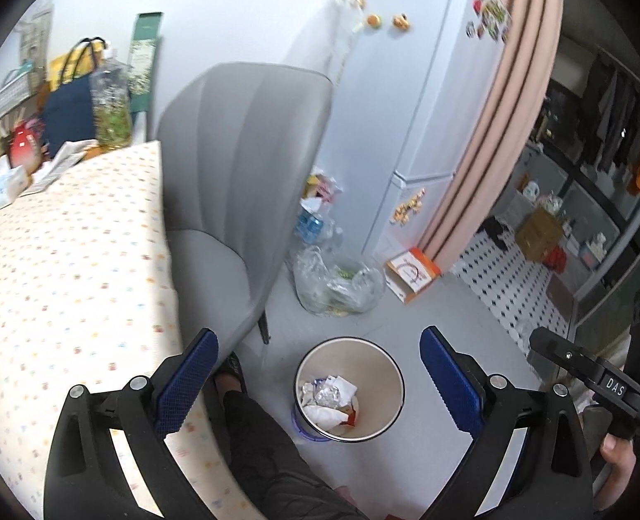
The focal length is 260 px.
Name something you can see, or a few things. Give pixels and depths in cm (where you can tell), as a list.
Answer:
- round cream waste bin [386,366]: 54.7 cm
- dotted cloth [70,275]

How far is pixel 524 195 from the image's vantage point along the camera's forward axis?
77.06 inches

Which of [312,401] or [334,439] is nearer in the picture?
[334,439]

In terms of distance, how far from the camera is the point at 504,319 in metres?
1.248

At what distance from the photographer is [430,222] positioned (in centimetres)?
125.0

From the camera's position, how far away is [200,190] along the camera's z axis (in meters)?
0.596

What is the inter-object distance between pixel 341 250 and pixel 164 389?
1.153 meters

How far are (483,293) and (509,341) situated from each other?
35.9 cm

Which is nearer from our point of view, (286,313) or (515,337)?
(286,313)

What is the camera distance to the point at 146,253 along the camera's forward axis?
0.741 feet

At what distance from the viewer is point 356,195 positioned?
1026 mm

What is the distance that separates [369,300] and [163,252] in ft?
2.667

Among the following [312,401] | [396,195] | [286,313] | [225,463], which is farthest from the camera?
[286,313]

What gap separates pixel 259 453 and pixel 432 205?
1159mm

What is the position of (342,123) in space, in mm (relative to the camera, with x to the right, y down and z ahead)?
(93, -560, 933)

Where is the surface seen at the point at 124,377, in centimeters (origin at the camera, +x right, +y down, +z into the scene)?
(-15.0, 9.2, 13.7)

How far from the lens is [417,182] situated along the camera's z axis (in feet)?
2.826

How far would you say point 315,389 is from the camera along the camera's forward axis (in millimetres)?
661
